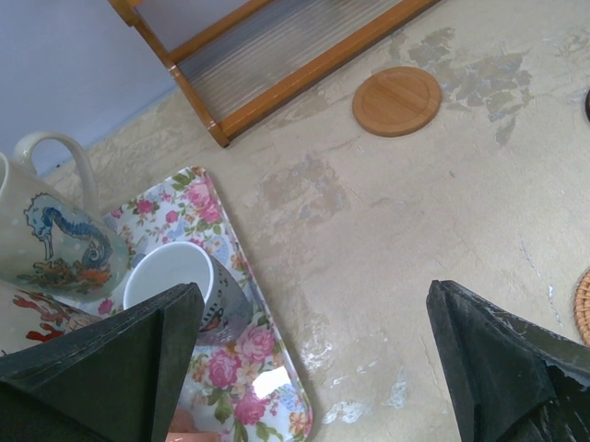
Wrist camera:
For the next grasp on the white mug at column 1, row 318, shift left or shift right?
left

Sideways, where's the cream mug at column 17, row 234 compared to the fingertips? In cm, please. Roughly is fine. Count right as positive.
-23

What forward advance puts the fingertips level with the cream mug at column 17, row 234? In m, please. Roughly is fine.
0.11

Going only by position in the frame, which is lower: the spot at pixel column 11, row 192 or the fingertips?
The fingertips

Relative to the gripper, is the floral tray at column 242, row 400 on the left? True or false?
True

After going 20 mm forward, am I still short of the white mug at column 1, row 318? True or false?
True

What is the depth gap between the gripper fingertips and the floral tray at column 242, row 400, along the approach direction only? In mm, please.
26

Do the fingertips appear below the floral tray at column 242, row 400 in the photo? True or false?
False

